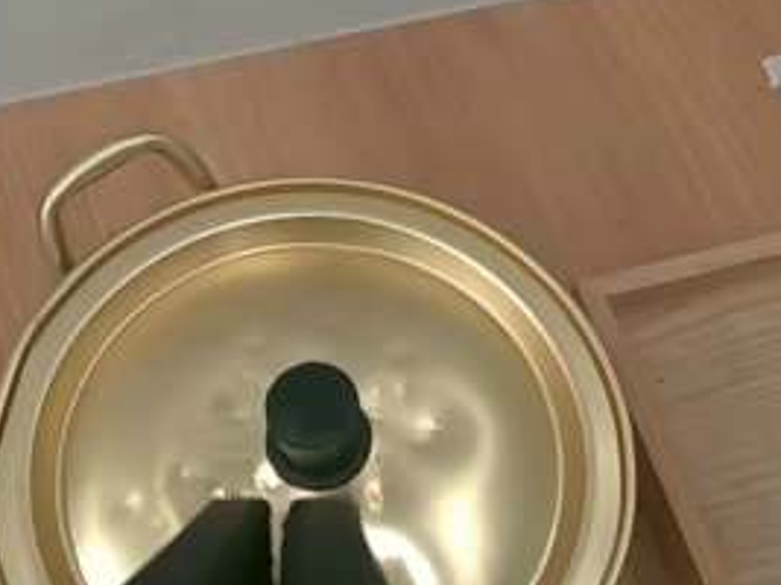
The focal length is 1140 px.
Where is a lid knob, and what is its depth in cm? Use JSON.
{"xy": [317, 419], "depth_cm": 27.3}
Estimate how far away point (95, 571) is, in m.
0.282
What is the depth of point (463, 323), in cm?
32.4
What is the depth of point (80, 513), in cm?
29.0
